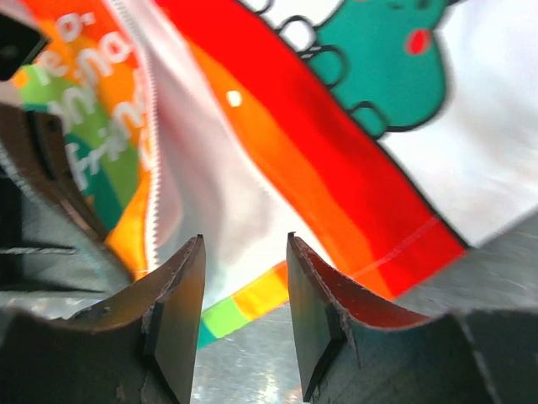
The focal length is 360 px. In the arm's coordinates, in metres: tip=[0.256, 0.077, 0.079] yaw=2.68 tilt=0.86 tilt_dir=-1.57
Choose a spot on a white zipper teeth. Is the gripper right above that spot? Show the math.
White zipper teeth: at (129, 24)
Spot straight below the gripper: (300, 218)
Offset right in the image ≈ -0.114 m
Offset up in the image ≈ 0.120 m
Image right, in the arm's axes = (cos(yaw), sin(yaw)) = (cos(2.68), sin(2.68)) = (-0.895, 0.445)
Image up, in the arm's axes = (-sin(yaw), cos(yaw)) = (-0.445, -0.895)
Move = offset right · image right + offset up · image up = -0.114 · (-0.895, 0.445) + 0.120 · (-0.445, -0.895) = (0.049, -0.158) m
New position = tip + move = (0.256, 0.077) + (0.049, -0.158) = (0.305, -0.081) m
Length of the move = √(0.049² + (-0.158)²) = 0.165 m
Lined up (within 0.02 m)? 0.165 ≥ 0.02, so no
